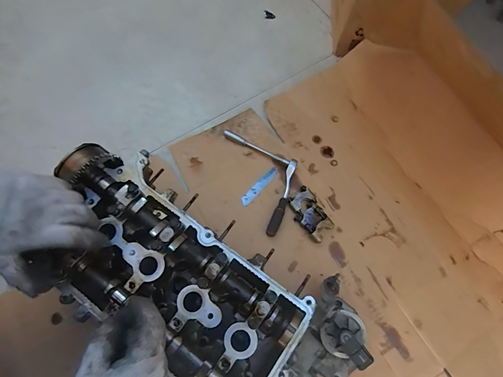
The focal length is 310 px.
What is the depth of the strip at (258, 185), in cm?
59.2
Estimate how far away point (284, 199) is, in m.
0.561
